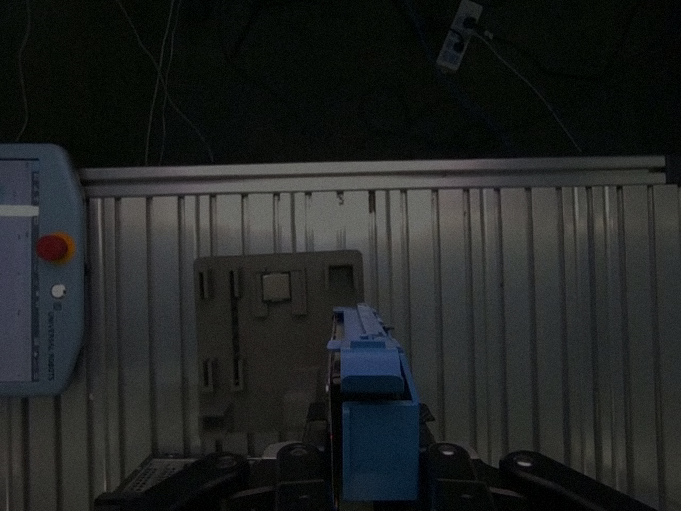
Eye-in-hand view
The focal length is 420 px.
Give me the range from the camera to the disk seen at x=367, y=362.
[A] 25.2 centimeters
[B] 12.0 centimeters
B
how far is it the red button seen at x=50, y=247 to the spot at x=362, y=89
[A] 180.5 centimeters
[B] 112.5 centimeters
B
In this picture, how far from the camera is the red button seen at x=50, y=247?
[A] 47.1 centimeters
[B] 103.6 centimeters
A
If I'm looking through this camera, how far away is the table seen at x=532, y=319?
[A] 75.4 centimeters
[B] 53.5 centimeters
B
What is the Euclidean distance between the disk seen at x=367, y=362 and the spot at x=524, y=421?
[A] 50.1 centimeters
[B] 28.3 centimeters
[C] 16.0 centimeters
A
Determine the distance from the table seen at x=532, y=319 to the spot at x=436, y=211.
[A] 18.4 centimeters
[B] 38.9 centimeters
A
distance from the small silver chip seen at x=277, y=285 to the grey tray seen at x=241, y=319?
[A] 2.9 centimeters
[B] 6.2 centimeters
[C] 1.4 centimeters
B
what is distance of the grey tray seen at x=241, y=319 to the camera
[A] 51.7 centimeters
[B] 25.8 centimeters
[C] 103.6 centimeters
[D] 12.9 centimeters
A
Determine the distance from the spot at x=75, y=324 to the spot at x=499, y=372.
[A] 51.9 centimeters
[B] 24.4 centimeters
A
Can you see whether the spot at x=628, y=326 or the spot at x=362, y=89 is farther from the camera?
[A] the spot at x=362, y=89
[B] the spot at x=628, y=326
A
